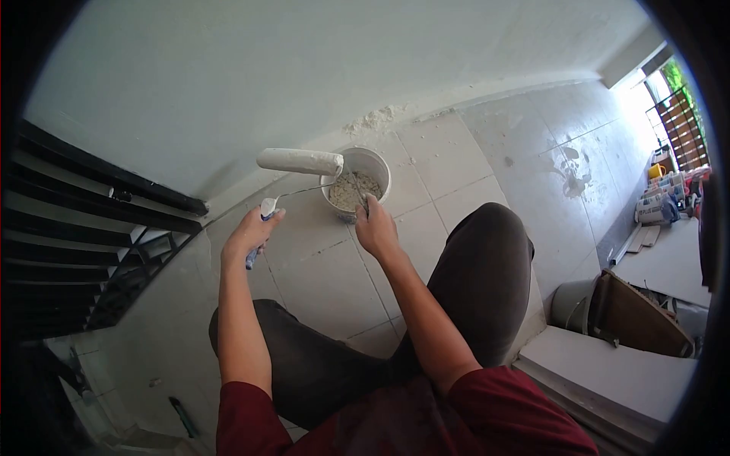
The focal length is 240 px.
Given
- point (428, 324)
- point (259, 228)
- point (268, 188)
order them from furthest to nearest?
point (268, 188), point (259, 228), point (428, 324)

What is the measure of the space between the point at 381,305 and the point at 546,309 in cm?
74.1

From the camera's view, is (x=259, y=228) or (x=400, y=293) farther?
(x=259, y=228)

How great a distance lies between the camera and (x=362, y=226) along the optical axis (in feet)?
1.38

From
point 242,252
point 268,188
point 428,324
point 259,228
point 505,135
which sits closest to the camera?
point 428,324

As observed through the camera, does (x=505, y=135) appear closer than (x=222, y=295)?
No

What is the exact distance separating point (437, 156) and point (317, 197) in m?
0.45

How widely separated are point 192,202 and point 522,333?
129.3 centimetres

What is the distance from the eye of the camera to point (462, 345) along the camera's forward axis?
1.022ft

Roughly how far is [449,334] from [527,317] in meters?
0.65

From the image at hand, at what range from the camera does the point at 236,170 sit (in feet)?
2.29

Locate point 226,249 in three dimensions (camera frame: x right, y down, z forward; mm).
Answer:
(-239, 28, 367)

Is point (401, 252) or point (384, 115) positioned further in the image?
point (384, 115)

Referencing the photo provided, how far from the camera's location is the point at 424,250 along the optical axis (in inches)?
28.83

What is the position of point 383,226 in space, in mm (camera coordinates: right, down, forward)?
(40, -12, 411)

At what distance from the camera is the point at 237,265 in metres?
0.35

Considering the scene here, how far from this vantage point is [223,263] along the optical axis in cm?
36.0

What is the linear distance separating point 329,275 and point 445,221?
425mm

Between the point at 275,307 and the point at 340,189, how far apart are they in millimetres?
434

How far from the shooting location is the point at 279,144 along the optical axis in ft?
2.31

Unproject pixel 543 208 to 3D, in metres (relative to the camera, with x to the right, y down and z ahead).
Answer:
(0.766, -0.108, 0.760)

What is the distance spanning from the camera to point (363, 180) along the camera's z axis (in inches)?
29.83

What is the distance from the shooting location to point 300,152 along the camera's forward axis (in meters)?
0.54
